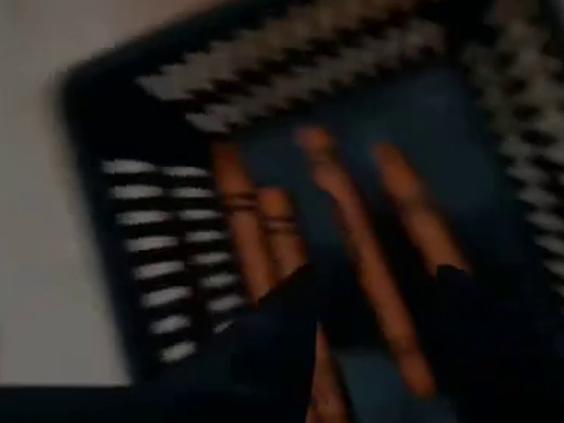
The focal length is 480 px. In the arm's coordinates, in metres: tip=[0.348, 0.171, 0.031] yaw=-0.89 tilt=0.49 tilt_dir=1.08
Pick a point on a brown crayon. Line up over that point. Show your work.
Brown crayon: at (380, 288)
Going straight down, the gripper lands at: (395, 272)
Error right in the image ≈ -0.004 m
Error up in the image ≈ -0.005 m
Image right, in the arm's axes = (cos(yaw), sin(yaw)) = (cos(-0.89), sin(-0.89)) = (0.629, -0.777)
Image up, in the arm's axes = (-sin(yaw), cos(yaw)) = (0.777, 0.629)
Move = error right * image right + error up * image up = -0.004 * (0.629, -0.777) + (-0.005) * (0.777, 0.629) = (-0.006, 0.000) m
Goal = tip + move = (0.348, 0.171) + (-0.006, 0.000) = (0.342, 0.171) m
Length of the move = sqrt((-0.006)^2 + 0.000^2) = 0.006 m
Lined up already (within 0.02 m)? 0.006 < 0.02, so yes
